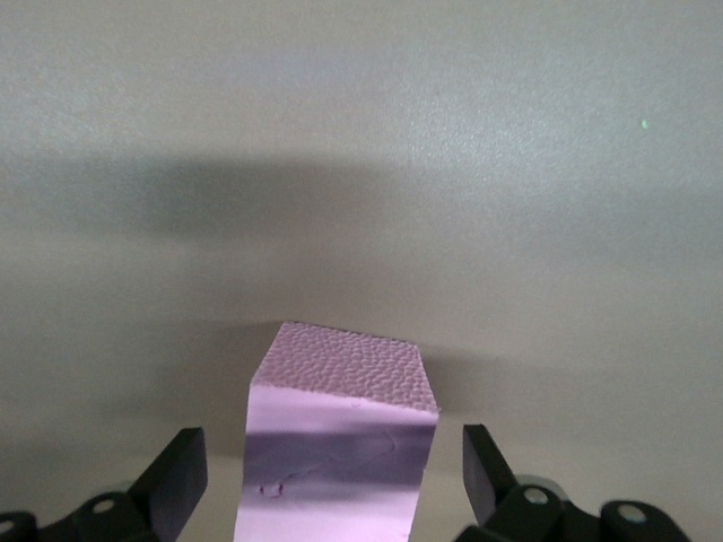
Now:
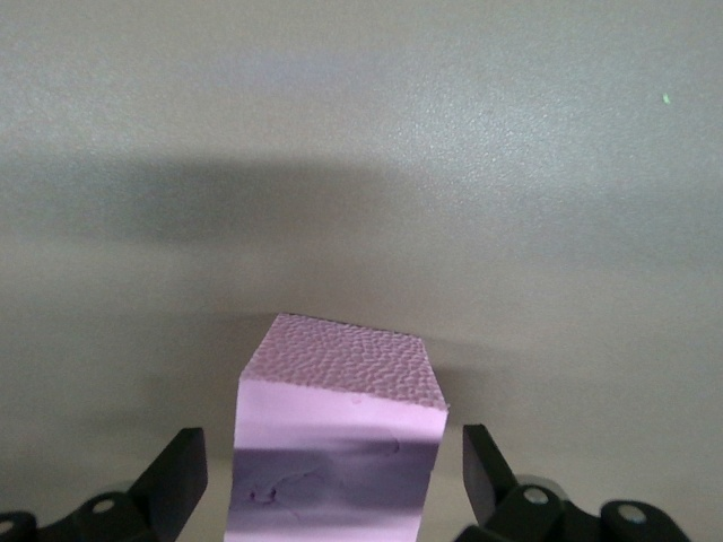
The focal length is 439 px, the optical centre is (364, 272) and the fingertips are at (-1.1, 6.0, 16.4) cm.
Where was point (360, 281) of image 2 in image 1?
[360, 290]
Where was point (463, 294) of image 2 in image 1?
[457, 302]
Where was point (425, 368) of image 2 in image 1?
[419, 374]
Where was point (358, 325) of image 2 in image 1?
[358, 332]
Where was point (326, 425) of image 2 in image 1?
[328, 426]
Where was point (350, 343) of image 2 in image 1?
[351, 350]
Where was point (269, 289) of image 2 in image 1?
[274, 297]
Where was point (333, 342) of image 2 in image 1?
[335, 349]
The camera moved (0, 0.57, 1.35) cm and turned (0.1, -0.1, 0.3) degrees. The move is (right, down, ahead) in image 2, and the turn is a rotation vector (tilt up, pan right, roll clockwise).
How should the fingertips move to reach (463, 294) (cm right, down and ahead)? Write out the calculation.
In image 1: (457, 302)
Lens distortion: small
Without the rotation = (457, 302) rotated by (-0.1, 0.1, -0.3) degrees = (458, 302)
Disparity in y = 302 − 294 = 8 px, too small to triangulate
Depth ≈ 17.6 cm
Right of the camera = (x − centre x) × depth ÷ focal length = (463 − 364) × 17.6 ÷ 439 = 4.0 cm
Down from the camera = (y − centre y) × depth ÷ focal length = (294 − 272) × 17.6 ÷ 439 = 0.9 cm
Offset = (right, down, depth) − fingertips = (4.0, 0.9, 17.6) − (-1.1, 6.0, 16.4) = (5.1, -5.1, 1.2) cm
Is that point where the fingertips would close? no
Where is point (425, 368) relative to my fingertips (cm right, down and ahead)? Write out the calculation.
In image 1: (419, 374)
Lens distortion: small
Without the rotation = (419, 374) rotated by (-0.1, 0.1, -0.3) degrees = (420, 375)
Disparity in y = 375 − 368 = 7 px, too small to triangulate
Depth ≈ 14.9 cm
Right of the camera = (x − centre x) × depth ÷ focal length = (425 − 364) × 14.9 ÷ 439 = 2.1 cm
Down from the camera = (y − centre y) × depth ÷ focal length = (368 − 272) × 14.9 ÷ 439 = 3.3 cm
Offset = (right, down, depth) − fingertips = (2.1, 3.3, 14.9) − (-1.1, 6.0, 16.4) = (3.2, -2.7, -1.5) cm
Is that point where the fingertips would close? no
